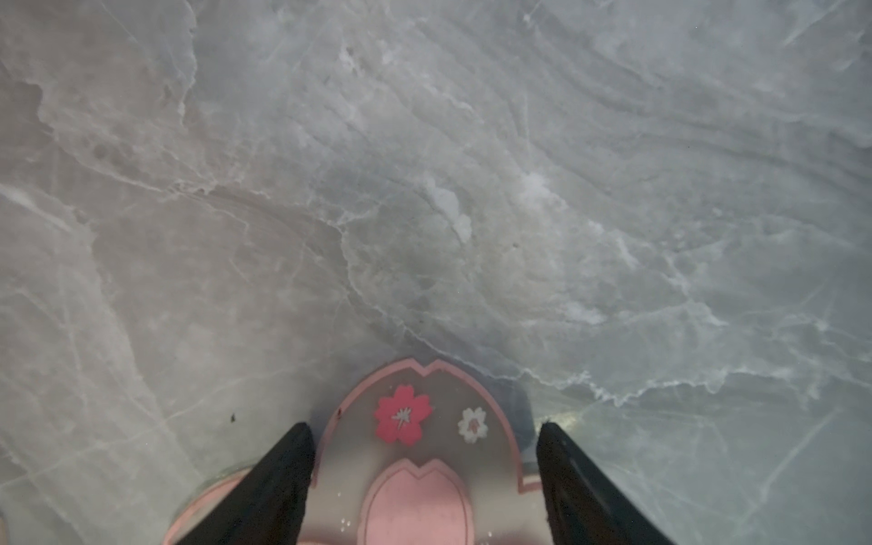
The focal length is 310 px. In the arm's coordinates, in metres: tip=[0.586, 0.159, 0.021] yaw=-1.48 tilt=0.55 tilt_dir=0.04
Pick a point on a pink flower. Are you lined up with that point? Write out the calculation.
Pink flower: pixel (401, 411)
Going straight down, the gripper lands at: (421, 432)
Gap right in the image ≈ -0.006 m
Gap up in the image ≈ 0.007 m
Image right, in the arm's axes = (cos(yaw), sin(yaw)) = (cos(-1.48), sin(-1.48)) = (0.091, -0.996)
Image up, in the arm's axes = (-sin(yaw), cos(yaw)) = (0.996, 0.091)
Move = gap right × image right + gap up × image up = -0.006 × (0.091, -0.996) + 0.007 × (0.996, 0.091) = (0.006, 0.007) m
Goal = tip + move = (0.586, 0.159) + (0.006, 0.007) = (0.592, 0.166) m
Distance to move = √(0.006² + 0.007²) = 0.009 m
Lined up (within 0.02 m)? 0.009 < 0.02, so yes
